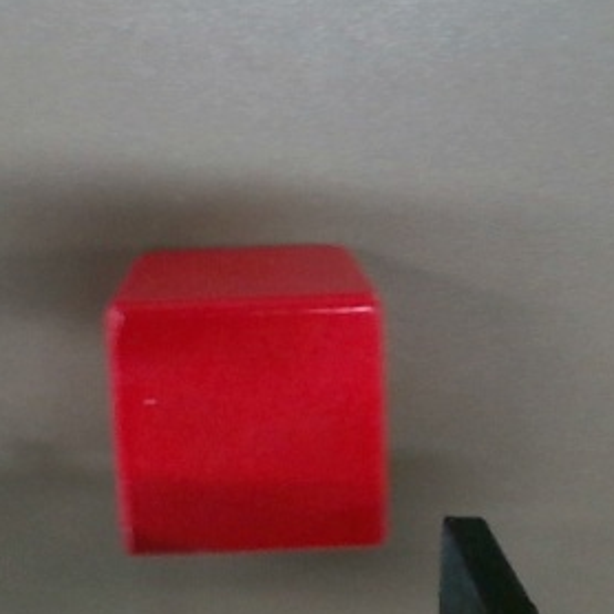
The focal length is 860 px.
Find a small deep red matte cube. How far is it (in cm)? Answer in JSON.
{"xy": [246, 347], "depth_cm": 14.2}
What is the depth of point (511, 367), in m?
0.201
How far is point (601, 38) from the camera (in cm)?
18.9
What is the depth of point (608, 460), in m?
0.206
